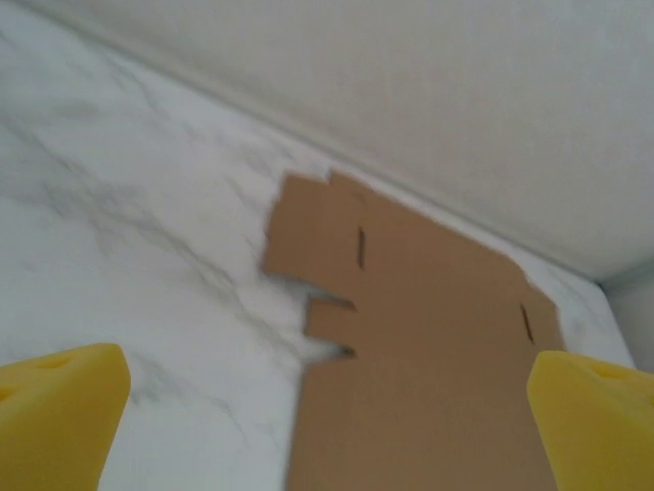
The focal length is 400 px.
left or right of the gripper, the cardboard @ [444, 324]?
Right

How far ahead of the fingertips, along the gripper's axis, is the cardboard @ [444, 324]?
About 31.4 cm

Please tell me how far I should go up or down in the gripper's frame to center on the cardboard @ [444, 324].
Down 25.7 cm

